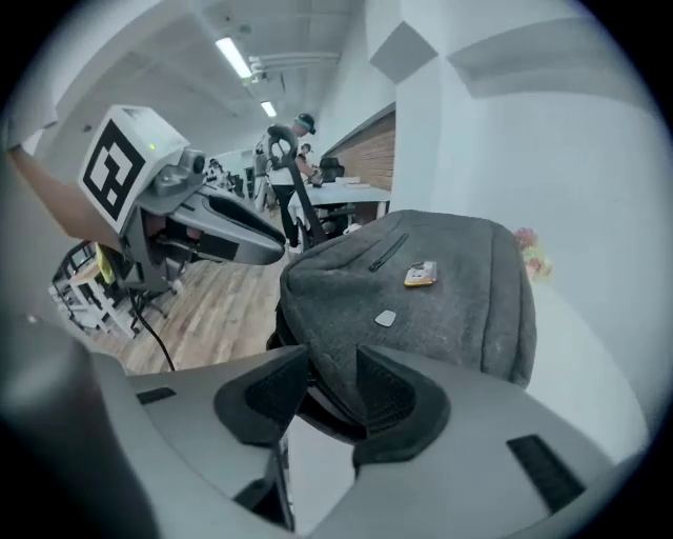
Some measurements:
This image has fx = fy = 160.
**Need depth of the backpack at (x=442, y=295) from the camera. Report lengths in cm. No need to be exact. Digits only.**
19

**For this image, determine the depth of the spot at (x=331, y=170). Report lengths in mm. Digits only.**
2383

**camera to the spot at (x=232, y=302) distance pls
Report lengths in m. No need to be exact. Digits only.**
1.26

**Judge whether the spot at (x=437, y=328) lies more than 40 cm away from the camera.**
Nope.

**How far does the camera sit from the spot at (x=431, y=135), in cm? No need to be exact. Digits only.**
50

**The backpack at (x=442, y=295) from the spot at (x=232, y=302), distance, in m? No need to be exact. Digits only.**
1.53

